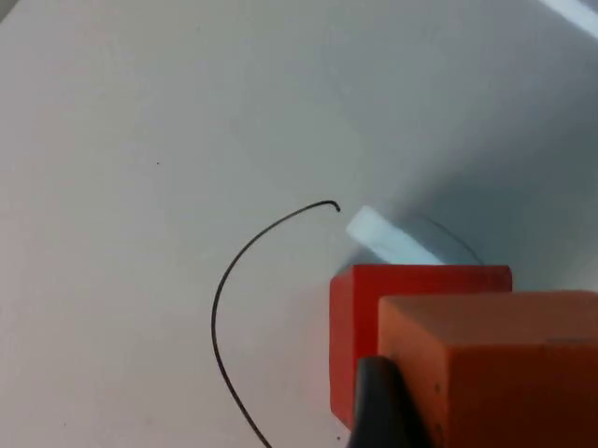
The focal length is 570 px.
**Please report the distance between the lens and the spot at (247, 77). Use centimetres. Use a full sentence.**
The spot at (247, 77) lies at roughly 23.9 cm from the camera.

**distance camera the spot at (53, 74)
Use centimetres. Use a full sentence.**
The camera's distance to the spot at (53, 74) comes out to 23.4 cm.

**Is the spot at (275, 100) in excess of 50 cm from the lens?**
no

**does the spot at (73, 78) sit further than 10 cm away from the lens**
yes

